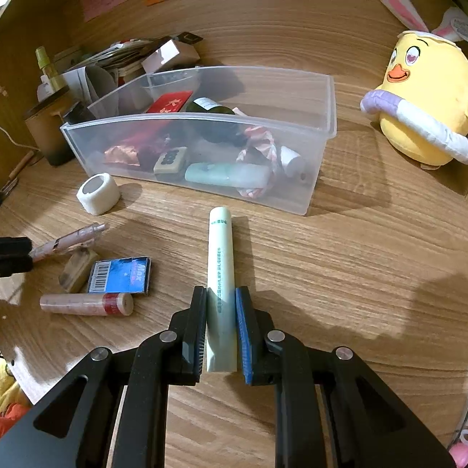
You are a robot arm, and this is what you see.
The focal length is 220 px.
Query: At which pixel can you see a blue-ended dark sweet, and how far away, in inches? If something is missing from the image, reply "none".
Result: none
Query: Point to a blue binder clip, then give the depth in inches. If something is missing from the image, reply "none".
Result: none
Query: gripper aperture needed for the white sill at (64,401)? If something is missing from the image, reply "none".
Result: none
Query: Where in the image can you see a pale-green tube? If something is missing from the image, reply "none".
Result: (219,274)
